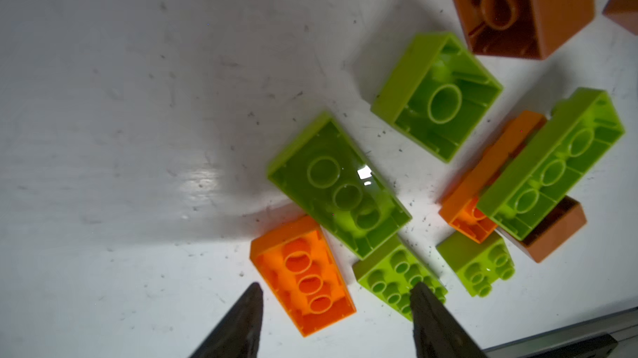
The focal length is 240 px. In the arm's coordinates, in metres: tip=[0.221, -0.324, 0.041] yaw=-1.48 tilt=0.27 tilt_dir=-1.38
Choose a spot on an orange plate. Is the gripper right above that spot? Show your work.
Orange plate: pixel (303, 273)
Where the gripper would land: (320, 250)
Offset right in the image ≈ -0.009 m
Offset up in the image ≈ -0.009 m
Image right, in the arm's axes = (cos(yaw), sin(yaw)) = (cos(-1.48), sin(-1.48)) = (0.091, -0.996)
Image up, in the arm's axes = (-sin(yaw), cos(yaw)) = (0.996, 0.091)
Move = offset right × image right + offset up × image up = -0.009 × (0.091, -0.996) + (-0.009) × (0.996, 0.091) = (-0.010, 0.008) m
New position = tip + move = (0.221, -0.324) + (-0.010, 0.008) = (0.211, -0.316) m
Distance to move = √((-0.010)² + 0.008²) = 0.013 m
Lined up (within 0.02 m)? 0.013 < 0.02, so yes
